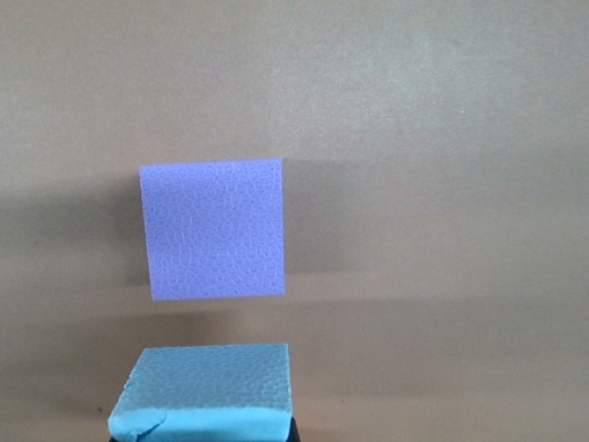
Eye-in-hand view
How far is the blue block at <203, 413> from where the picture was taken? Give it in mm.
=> It's 137 millimeters away.
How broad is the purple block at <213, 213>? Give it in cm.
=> 5.6 centimeters, roughly.
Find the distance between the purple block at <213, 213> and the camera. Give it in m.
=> Estimated at 0.184 meters.
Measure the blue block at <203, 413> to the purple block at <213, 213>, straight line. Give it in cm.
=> Somewhere around 8.2 centimeters.
